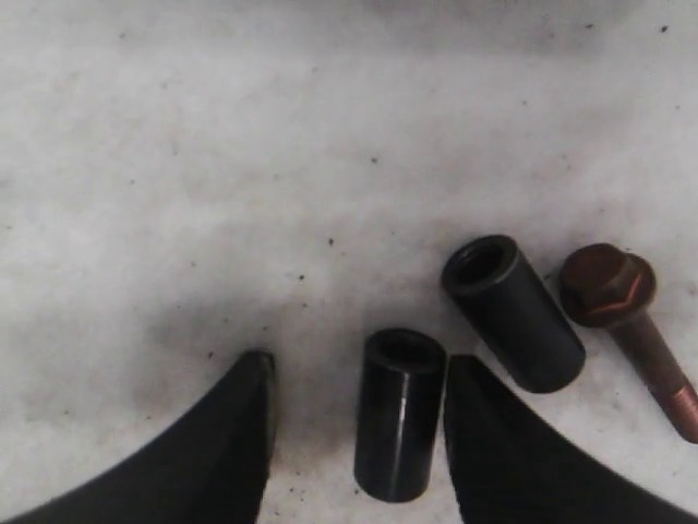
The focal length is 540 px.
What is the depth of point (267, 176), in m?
0.10
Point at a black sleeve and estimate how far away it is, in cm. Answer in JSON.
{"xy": [399, 415], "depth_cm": 10.5}
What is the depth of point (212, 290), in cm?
11.0
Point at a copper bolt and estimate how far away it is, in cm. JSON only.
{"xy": [623, 312], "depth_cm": 11.4}
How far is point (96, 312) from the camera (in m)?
0.11
